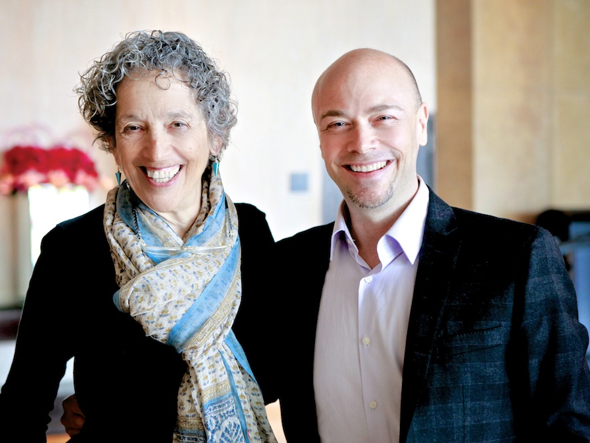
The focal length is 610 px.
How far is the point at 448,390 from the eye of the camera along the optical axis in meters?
1.31

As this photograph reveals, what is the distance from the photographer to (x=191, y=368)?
59.0 inches

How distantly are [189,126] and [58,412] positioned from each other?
268 centimetres

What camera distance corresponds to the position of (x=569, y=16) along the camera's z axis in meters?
5.18

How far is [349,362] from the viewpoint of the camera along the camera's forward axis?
146 cm

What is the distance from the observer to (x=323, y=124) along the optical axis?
1.56 metres

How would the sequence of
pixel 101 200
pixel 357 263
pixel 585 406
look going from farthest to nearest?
pixel 101 200
pixel 357 263
pixel 585 406

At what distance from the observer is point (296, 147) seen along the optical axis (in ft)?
16.3

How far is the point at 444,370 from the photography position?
132 cm

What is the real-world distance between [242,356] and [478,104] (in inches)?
141

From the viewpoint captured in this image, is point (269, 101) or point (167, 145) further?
point (269, 101)

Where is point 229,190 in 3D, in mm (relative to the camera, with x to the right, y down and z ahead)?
(-526, -248, 4915)

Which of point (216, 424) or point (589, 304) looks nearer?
point (216, 424)

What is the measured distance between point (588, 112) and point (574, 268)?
1584 millimetres

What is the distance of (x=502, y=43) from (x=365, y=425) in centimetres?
396

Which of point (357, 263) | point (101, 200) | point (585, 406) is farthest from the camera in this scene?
point (101, 200)

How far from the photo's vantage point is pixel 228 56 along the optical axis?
4821 mm

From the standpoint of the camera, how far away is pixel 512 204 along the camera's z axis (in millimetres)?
4823

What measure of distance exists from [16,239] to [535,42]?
4089 mm

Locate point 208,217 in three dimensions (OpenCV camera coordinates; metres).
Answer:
(-0.23, -0.01, 1.61)

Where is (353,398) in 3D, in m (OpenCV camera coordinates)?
(0.14, 0.41, 1.45)

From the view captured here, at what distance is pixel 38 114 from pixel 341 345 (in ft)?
11.5

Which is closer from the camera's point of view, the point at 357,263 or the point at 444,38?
the point at 357,263
